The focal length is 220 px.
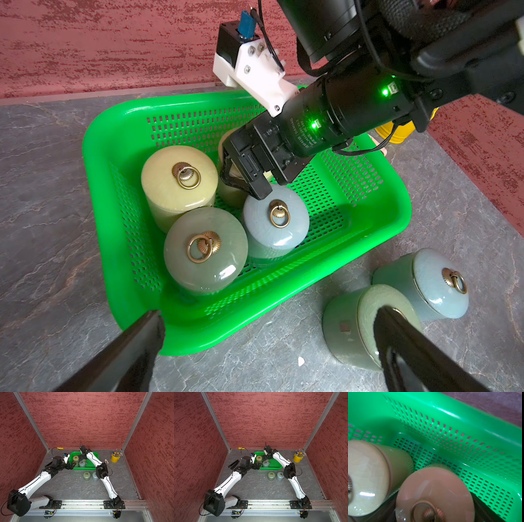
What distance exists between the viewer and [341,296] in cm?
29.0

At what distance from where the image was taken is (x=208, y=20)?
0.402 meters

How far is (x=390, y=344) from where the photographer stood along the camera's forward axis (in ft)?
0.274

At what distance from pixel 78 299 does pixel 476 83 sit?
1.247ft

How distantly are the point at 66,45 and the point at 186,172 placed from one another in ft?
1.007

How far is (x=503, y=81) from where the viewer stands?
0.110m

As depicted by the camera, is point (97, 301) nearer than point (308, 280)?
No

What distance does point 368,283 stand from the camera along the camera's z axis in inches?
13.50

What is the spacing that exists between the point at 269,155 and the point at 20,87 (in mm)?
437

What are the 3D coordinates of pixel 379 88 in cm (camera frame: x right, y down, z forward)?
(8.2, -7.0, 15.1)

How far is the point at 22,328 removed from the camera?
0.748ft

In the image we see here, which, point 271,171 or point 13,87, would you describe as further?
point 13,87

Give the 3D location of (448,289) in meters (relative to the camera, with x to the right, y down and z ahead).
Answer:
(0.226, 0.106, 0.260)

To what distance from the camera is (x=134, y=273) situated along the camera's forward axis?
0.202 metres

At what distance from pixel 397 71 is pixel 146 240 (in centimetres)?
28.7

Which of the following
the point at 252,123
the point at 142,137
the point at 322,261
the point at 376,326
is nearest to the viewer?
the point at 376,326

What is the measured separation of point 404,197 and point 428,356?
294mm

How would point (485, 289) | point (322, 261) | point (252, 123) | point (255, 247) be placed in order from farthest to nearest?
point (485, 289) → point (255, 247) → point (322, 261) → point (252, 123)

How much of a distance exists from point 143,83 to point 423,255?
1.808 ft

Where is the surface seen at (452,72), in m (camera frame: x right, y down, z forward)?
(0.104, -0.063, 0.116)

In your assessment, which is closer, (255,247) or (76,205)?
(255,247)

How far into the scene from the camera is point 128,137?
277 mm

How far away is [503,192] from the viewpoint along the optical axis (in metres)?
0.545
